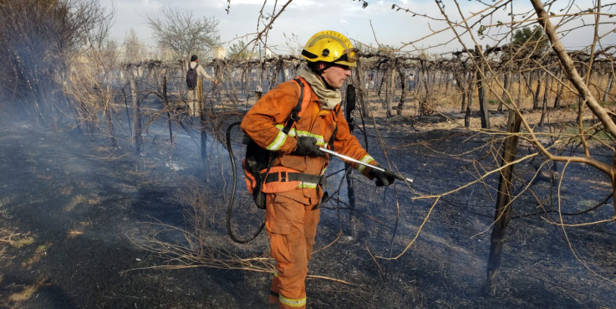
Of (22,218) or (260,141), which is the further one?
(22,218)

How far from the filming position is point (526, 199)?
6.30m

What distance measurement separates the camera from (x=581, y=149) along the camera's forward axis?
33.7ft

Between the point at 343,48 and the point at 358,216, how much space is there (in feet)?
10.4

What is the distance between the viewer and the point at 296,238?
262 centimetres

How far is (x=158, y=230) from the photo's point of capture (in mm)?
4781

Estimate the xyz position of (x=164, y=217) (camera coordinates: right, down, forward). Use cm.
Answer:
(-205, 89, 522)

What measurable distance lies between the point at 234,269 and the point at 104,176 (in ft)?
14.8

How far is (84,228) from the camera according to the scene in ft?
15.6

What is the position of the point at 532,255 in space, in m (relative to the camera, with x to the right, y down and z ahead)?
(2.71, 1.22, 4.42)

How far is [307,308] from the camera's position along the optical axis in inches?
130

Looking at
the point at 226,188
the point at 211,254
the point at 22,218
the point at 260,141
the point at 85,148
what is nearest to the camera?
the point at 260,141

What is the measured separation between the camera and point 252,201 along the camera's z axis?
589cm

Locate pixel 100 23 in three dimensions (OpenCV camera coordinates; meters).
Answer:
(-6.95, -4.37, 12.32)

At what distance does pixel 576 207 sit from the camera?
6.03 meters

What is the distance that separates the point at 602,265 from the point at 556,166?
12.2 feet

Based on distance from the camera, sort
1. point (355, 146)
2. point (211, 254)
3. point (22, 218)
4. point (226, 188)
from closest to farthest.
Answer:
point (355, 146), point (211, 254), point (22, 218), point (226, 188)

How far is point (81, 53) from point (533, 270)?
12.7 meters

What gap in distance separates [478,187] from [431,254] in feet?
9.88

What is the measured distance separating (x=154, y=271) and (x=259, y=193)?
1.85 meters

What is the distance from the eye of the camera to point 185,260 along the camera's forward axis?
4.07 metres

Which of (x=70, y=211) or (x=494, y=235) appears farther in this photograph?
(x=70, y=211)

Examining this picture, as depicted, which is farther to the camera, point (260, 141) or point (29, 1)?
point (29, 1)
